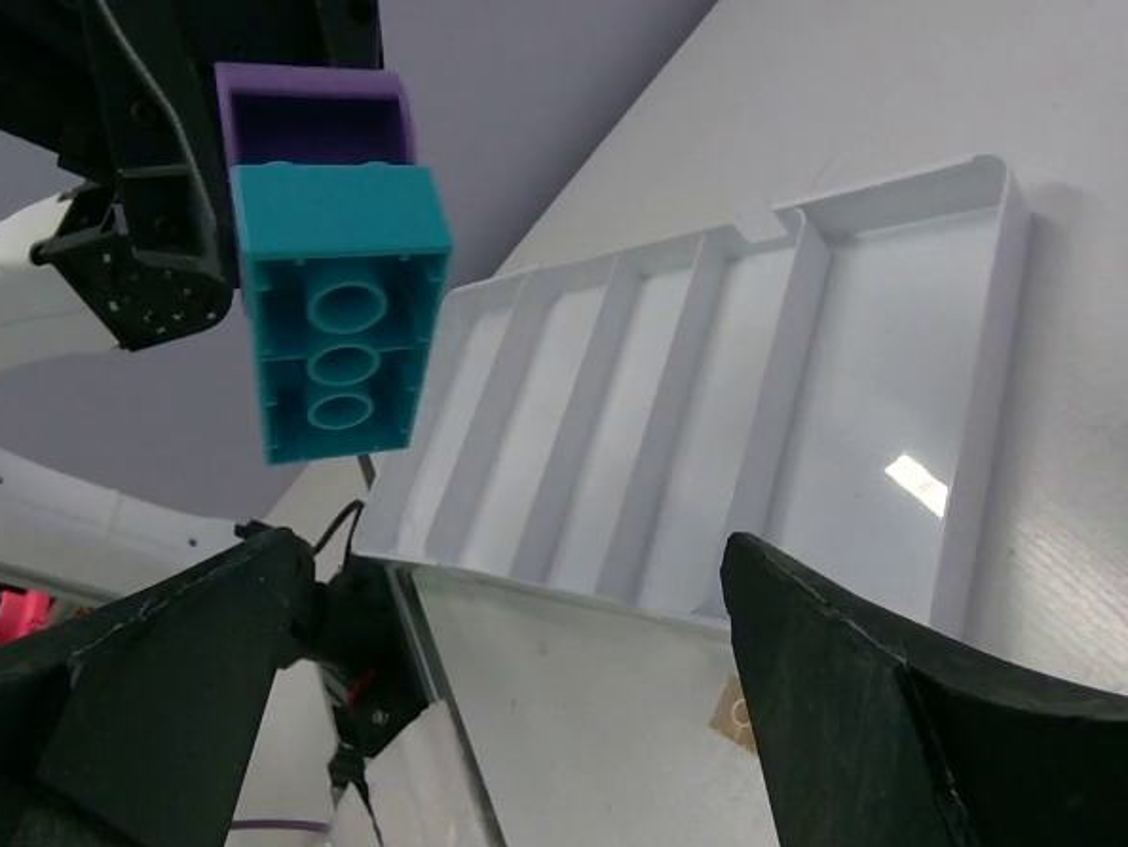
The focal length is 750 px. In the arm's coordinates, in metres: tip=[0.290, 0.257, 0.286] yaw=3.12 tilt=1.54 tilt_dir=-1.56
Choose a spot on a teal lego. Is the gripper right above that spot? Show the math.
Teal lego: pixel (337, 338)
Going straight down, the gripper lands at: (952, 790)
Error right in the image ≈ 0.005 m (measured parallel to the ground, though from here the point appears left of the landing spot)
Error up in the image ≈ 0.018 m
Image right, in the arm's axes = (cos(yaw), sin(yaw)) = (cos(3.12), sin(3.12)) = (-1.000, 0.022)
Image up, in the arm's axes = (-sin(yaw), cos(yaw)) = (-0.022, -1.000)
Move = error right × image right + error up × image up = 0.005 × (-1.000, 0.022) + 0.018 × (-0.022, -1.000) = (-0.005, -0.018) m
Target = tip + move = (0.290, 0.257) + (-0.005, -0.018) = (0.285, 0.239) m
Length of the move = √((-0.005)² + (-0.018)²) = 0.019 m
Lined up (within 0.02 m)? 0.019 < 0.02, so yes
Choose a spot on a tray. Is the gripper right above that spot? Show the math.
Tray: pixel (986, 361)
Going straight down, the gripper lands at: (952, 790)
Error right in the image ≈ 0.079 m
Error up in the image ≈ 0.175 m
Image right, in the arm's axes = (cos(yaw), sin(yaw)) = (cos(3.12), sin(3.12)) = (-1.000, 0.022)
Image up, in the arm's axes = (-sin(yaw), cos(yaw)) = (-0.022, -1.000)
Move = error right × image right + error up × image up = 0.079 × (-1.000, 0.022) + 0.175 × (-0.022, -1.000) = (-0.083, -0.173) m
Target = tip + move = (0.290, 0.257) + (-0.083, -0.173) = (0.207, 0.084) m
Length of the move = √((-0.083)² + (-0.173)²) = 0.192 m
Lined up (within 0.02 m)? 0.192 ≥ 0.02, so no
